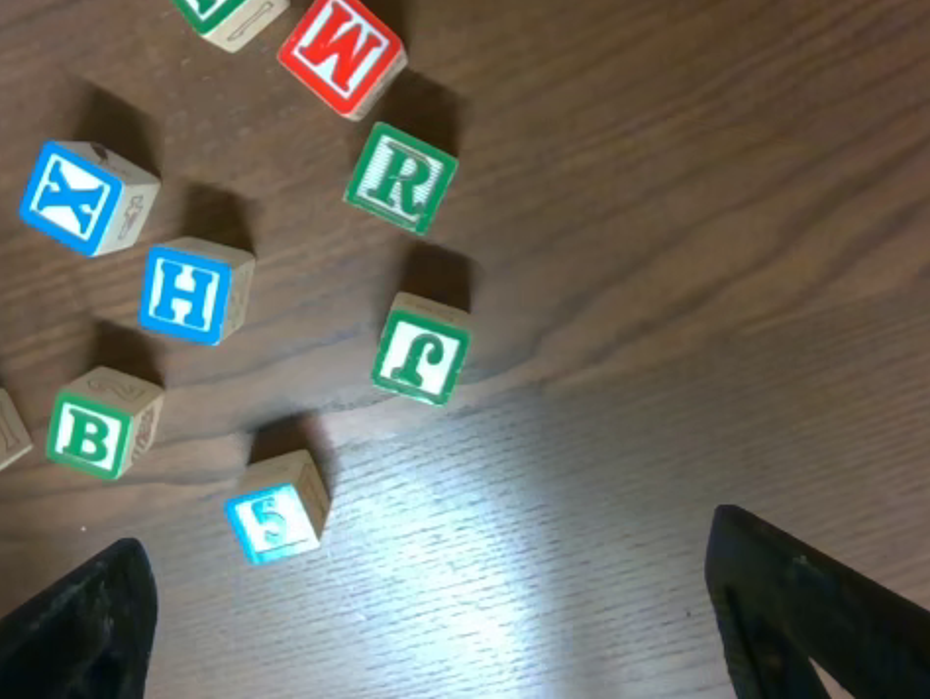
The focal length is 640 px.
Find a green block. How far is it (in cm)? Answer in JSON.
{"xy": [405, 171], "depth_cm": 21.1}
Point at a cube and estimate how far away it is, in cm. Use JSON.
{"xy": [108, 405], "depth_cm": 24.0}
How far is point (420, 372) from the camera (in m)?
0.229
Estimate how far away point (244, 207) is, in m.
0.247
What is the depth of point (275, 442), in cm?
27.2
